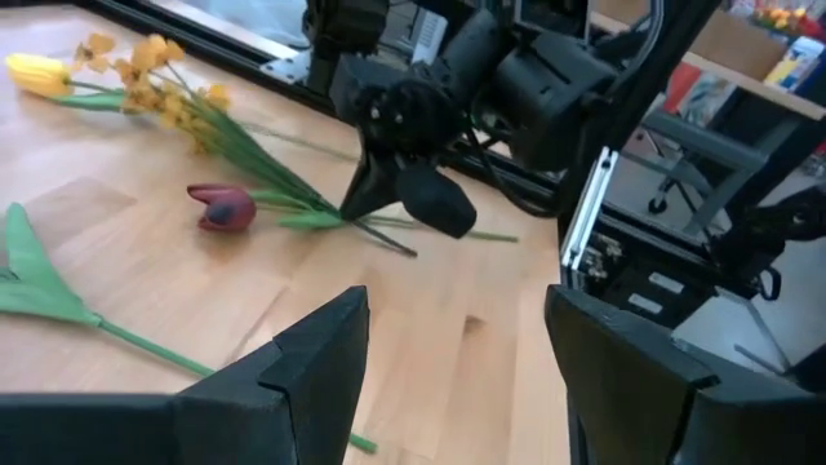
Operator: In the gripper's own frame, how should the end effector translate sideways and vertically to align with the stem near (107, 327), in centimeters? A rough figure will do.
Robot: 19 centimeters left and 8 centimeters down
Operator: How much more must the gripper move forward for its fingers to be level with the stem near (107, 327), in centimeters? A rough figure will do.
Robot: 11 centimeters
